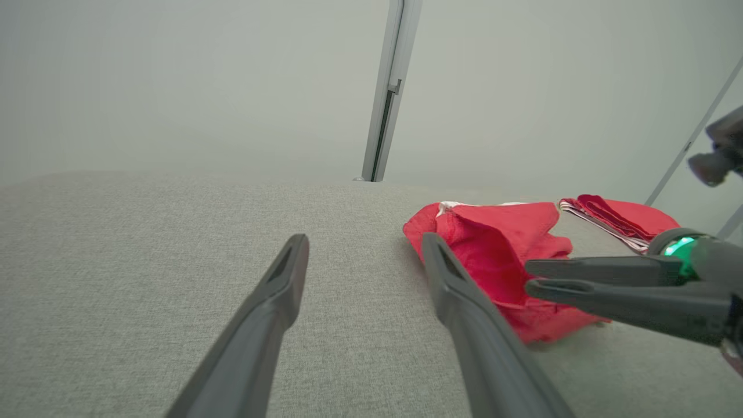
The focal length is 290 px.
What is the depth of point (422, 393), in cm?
18.5
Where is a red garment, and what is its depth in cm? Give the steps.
Pixel: (496, 235)
Endpoints: (474, 206), (529, 341)
Size in pixels = √((529 − 474)² + (341 − 206)²) = 146 px
Physical size ≈ 12.2 cm
Depth = focal length × physical size / size in pixels = 290 × 12.2 / 146 = 24.2 cm
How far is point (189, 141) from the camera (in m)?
0.674
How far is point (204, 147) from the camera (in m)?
0.688
